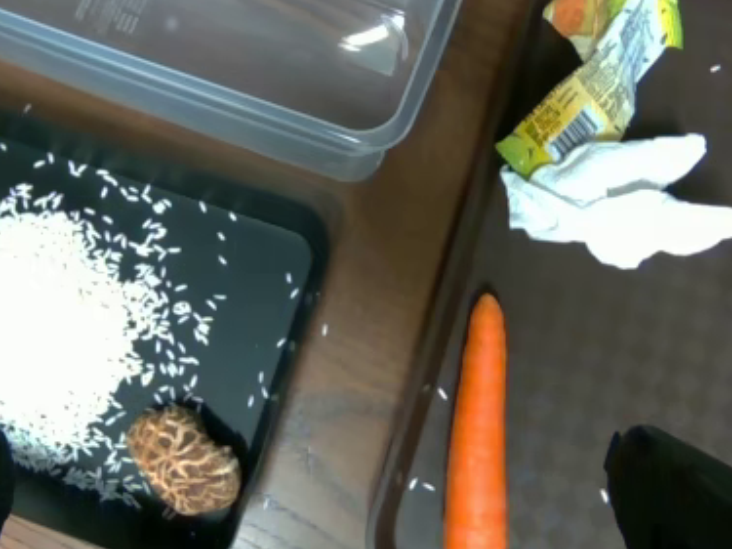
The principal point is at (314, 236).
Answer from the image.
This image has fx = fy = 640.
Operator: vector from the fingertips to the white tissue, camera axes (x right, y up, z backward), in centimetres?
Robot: (14.5, 5.1, -23.1)
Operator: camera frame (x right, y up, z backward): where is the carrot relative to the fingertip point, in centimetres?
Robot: (7.8, -10.5, -20.4)
